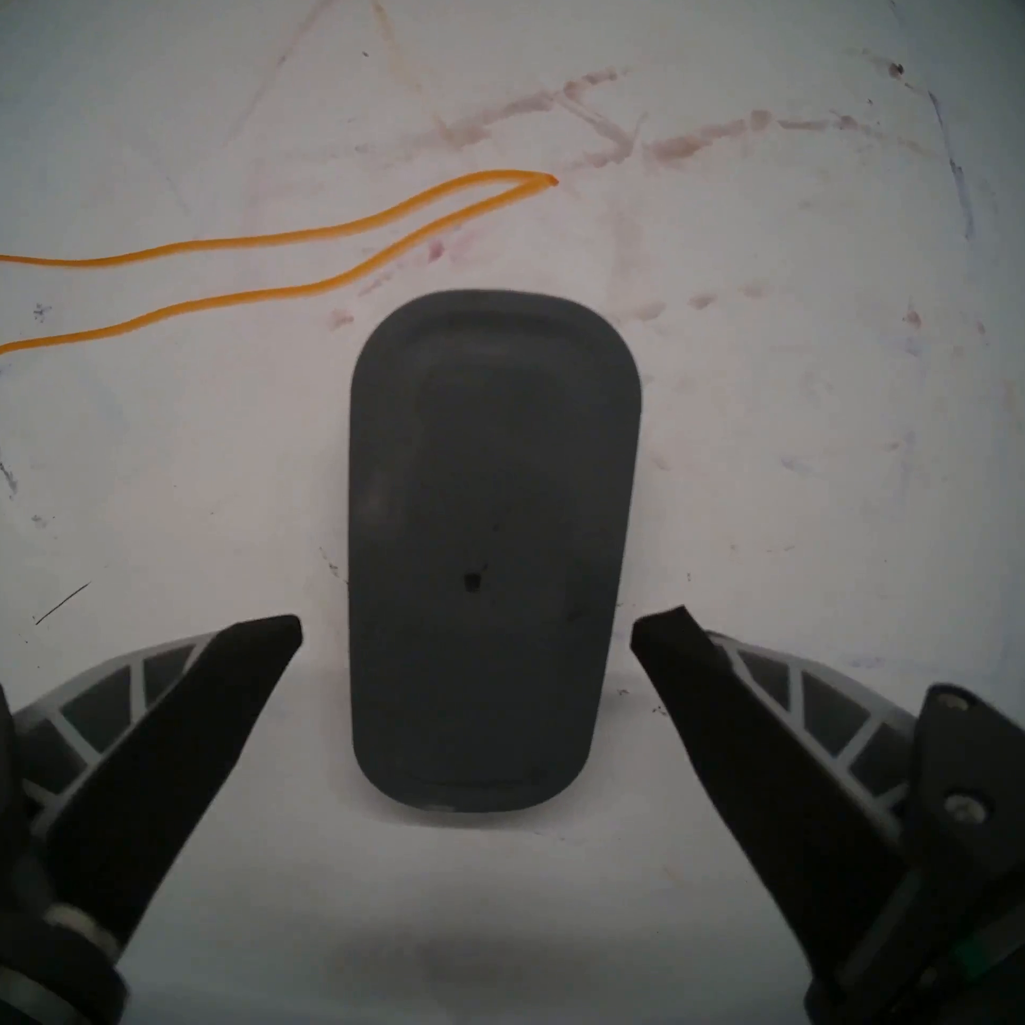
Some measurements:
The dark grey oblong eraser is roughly six centimetres across.
